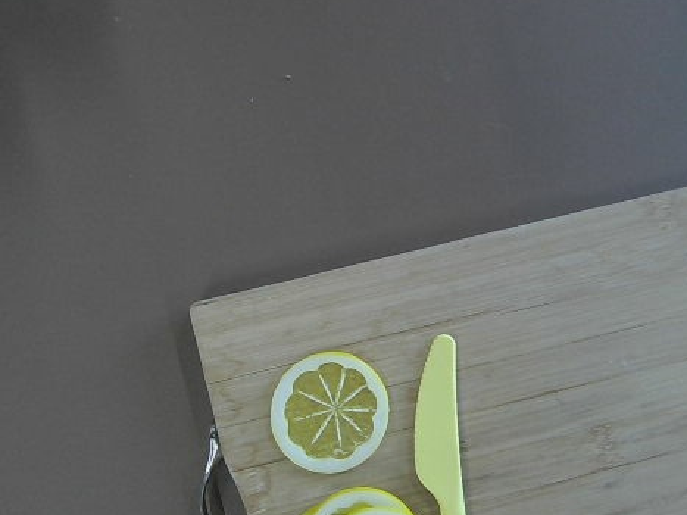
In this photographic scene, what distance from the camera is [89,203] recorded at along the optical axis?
0.352 metres

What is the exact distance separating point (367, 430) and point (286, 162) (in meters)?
0.142

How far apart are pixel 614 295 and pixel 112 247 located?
255 mm

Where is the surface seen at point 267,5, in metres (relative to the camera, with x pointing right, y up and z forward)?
(-0.039, 0.130, 0.360)

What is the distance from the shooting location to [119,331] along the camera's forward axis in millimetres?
348

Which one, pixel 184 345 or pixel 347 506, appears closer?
pixel 347 506

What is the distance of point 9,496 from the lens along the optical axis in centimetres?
34.3

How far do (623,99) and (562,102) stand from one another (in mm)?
33

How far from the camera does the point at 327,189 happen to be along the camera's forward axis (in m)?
0.355

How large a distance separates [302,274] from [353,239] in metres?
0.032

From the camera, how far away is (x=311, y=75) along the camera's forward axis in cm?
35.8

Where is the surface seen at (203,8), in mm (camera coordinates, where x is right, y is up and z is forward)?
(-71, 128, 359)

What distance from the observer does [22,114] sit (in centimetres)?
35.3

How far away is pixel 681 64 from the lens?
364 millimetres

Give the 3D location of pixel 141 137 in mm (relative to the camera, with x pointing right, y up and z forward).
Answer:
(-102, 61, 354)

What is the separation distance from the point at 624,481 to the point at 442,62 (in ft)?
0.775

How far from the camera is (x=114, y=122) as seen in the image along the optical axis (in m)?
0.354

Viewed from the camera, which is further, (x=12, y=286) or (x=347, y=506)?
(x=12, y=286)

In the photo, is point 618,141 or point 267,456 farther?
point 618,141

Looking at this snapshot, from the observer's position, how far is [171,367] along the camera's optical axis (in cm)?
34.8

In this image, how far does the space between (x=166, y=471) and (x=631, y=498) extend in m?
0.236
